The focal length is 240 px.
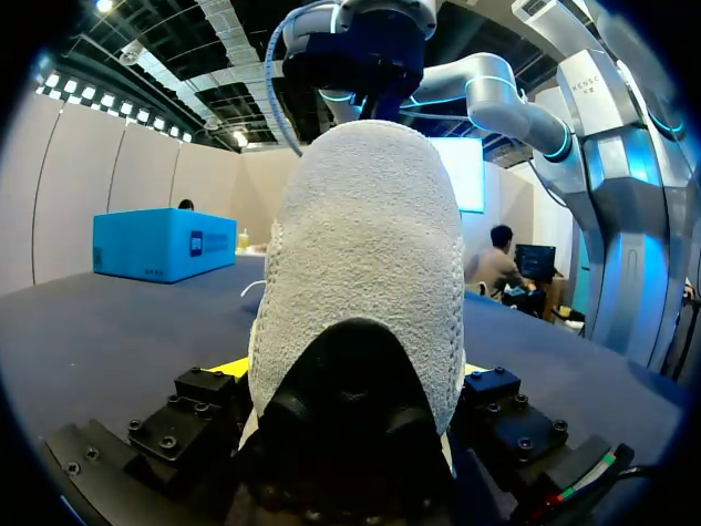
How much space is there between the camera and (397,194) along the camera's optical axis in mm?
77

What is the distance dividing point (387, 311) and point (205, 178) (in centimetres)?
285.5

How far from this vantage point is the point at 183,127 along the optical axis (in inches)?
160.41

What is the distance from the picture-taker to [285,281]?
0.238ft

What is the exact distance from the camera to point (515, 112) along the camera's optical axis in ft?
1.017

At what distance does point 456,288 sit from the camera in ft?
0.233

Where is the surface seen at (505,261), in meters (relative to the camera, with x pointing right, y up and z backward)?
(1.334, 0.018, -1.702)

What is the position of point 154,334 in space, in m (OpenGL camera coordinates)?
(-0.183, -0.066, -0.154)

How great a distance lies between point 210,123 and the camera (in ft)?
14.896

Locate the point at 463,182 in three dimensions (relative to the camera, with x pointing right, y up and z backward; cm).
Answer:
(89.2, 64.4, -162.5)

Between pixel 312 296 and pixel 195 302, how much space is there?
284mm

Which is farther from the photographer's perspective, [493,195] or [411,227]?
[493,195]

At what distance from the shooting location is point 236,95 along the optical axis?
3943 mm

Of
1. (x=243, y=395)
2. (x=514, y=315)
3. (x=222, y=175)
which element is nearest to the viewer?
(x=243, y=395)

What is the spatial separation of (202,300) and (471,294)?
1.720ft

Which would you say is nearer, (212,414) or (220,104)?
(212,414)

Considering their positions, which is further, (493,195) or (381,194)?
(493,195)

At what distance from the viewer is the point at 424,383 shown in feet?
0.192

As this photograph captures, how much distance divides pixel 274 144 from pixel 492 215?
18.926 ft

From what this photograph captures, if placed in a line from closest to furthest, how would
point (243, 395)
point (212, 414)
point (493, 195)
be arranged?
point (212, 414) < point (243, 395) < point (493, 195)

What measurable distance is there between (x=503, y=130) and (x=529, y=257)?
218.0 centimetres

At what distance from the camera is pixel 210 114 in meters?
4.233

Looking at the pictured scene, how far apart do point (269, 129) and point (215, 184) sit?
13.336 ft
